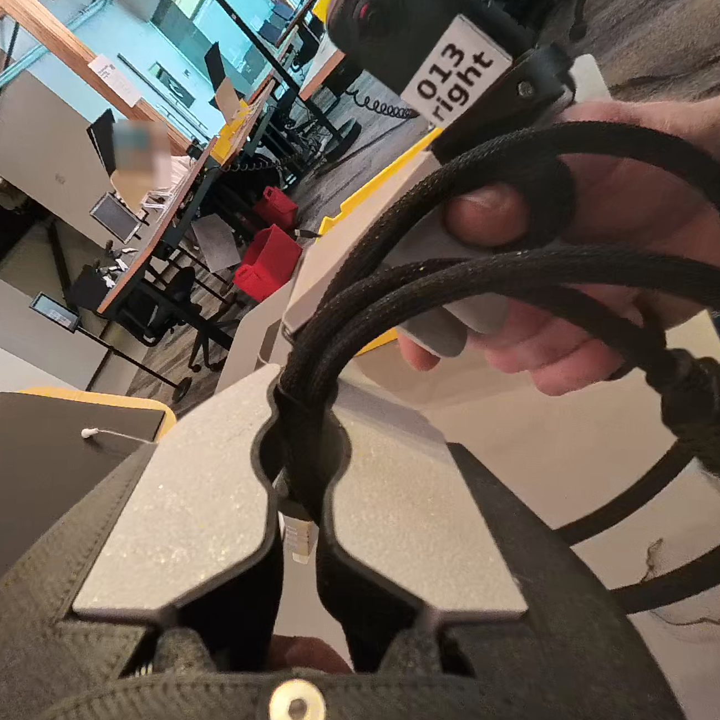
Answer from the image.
Query: Let me know the depth of pixel column 374, row 16.
1: 6 cm
2: 20 cm
3: 11 cm
4: 38 cm
Result: 2
Query: ok so pixel column 214, row 81 and pixel column 268, row 559, which one is further away from the camera in this shot
1: pixel column 214, row 81
2: pixel column 268, row 559
Result: 1
Query: Need the camera-distance difference: pixel column 194, row 241 minus pixel column 259, row 379.
1: 644 cm
2: 398 cm
Result: 2
Query: How far does the camera sit from pixel column 546, row 239?
1: 4 cm
2: 8 cm
3: 16 cm
Result: 3
Query: depth of pixel column 25, row 404
1: 49 cm
2: 77 cm
Result: 1
Query: What's the straight distance from pixel column 268, row 559 over to pixel column 259, row 379?
1: 3 cm
2: 5 cm
Result: 2
Query: Say how far pixel column 25, row 404 is from pixel column 194, row 241.
1: 395 cm
2: 276 cm
Result: 1
